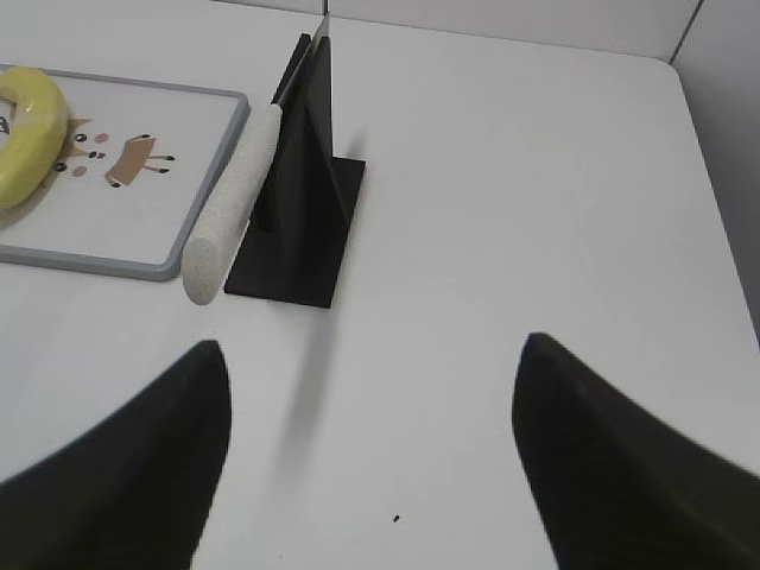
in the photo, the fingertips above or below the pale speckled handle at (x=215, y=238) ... below
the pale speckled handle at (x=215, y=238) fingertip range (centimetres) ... 16.0
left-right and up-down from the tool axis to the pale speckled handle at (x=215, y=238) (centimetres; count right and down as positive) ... (-6.9, 2.4)
